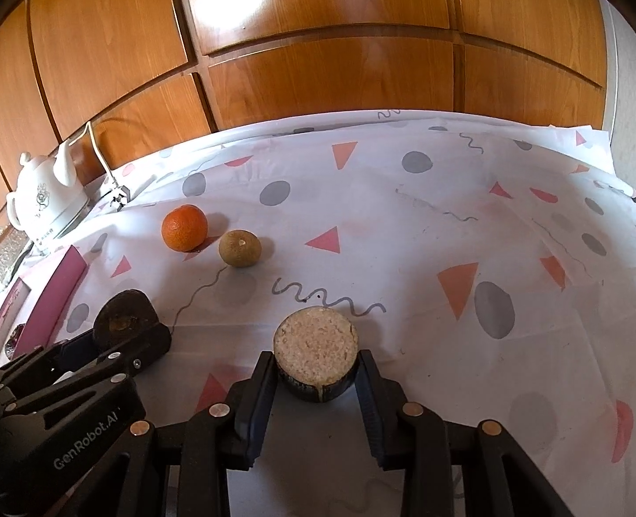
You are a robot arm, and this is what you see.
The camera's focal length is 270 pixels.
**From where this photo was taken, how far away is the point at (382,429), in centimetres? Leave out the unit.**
6.7

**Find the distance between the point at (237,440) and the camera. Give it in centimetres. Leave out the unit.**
6.4

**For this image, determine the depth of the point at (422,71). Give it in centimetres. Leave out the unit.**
30.9

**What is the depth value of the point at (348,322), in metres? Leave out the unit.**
0.111

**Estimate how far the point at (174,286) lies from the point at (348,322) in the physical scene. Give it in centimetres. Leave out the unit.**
13.4

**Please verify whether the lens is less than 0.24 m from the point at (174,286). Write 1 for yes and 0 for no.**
1

